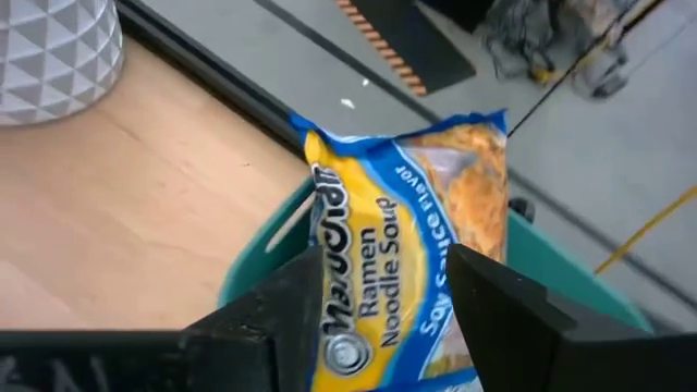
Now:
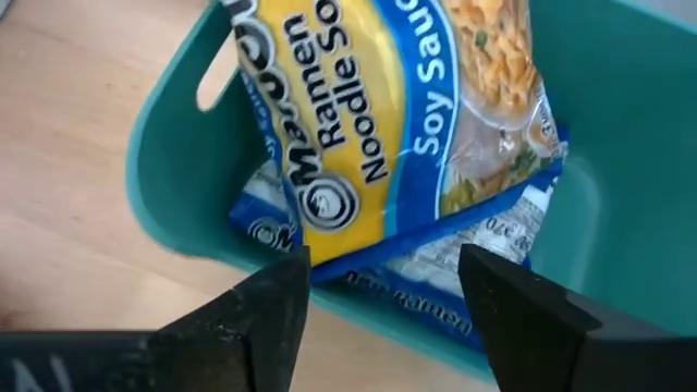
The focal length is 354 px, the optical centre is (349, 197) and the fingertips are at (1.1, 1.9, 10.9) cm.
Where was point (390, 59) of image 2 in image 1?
[421, 268]
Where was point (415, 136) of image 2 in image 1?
[423, 320]
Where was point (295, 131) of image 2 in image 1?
[341, 295]
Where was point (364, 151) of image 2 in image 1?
[387, 324]
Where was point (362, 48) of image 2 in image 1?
[406, 257]
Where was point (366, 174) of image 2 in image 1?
[383, 340]
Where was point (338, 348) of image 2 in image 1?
out of view
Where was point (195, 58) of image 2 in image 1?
[280, 222]
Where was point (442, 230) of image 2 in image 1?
[420, 388]
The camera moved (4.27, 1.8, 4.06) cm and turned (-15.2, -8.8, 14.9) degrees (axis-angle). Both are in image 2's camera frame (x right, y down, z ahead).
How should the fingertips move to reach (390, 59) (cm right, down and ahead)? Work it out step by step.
Match in image 1: (421, 268)
Lens distortion: small
Corrected for the turn = (421, 268) rotated by (15.2, 8.8, -14.9) degrees = (483, 146)
Disparity in x = 483 − 390 = 93 px
Pixels from centre = 483 − 349 = 134 px
Depth = (focal length × move right − pixels from centre × move ahead) ÷ disparity = (354 × 4.27 − 134 × 4.06) ÷ 93 = (1511.58 − 544.04) ÷ 93 = 967.54 ÷ 93 = 10.4 cm
Right of the camera = (x − centre x) × depth ÷ focal length = (390 − 349) × 10.4 ÷ 354 = 1.2 cm
Down from the camera = (y − centre y) × depth ÷ focal length = (59 − 197) × 10.4 ÷ 354 = -4.1 cm
Offset = (right, down, depth) − fingertips = (1.2, -4.1, 10.4) − (1.1, 1.9, 10.9) = (0.1, -6.0, -0.5) cm
Between the fingers? no
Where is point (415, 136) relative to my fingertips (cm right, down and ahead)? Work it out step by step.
Match in image 1: (423, 320)
Lens distortion: small
Corrected for the turn = (423, 320) rotated by (15.2, 8.8, -14.9) degrees = (494, 196)
Disparity in x = 494 − 415 = 79 px
Pixels from centre = 494 − 349 = 145 px
Depth = (focal length × move right − pixels from centre × move ahead) ÷ disparity = (354 × 4.27 − 145 × 4.06) ÷ 79 = (1511.58 − 588.7) ÷ 79 = 922.88 ÷ 79 = 11.7 cm
Right of the camera = (x − centre x) × depth ÷ focal length = (415 − 349) × 11.7 ÷ 354 = 2.2 cm
Down from the camera = (y − centre y) × depth ÷ focal length = (136 − 197) × 11.7 ÷ 354 = -2.0 cm
Offset = (right, down, depth) − fingertips = (2.2, -2.0, 11.7) − (1.1, 1.9, 10.9) = (1.1, -3.9, 0.8) cm
Between the fingers? no
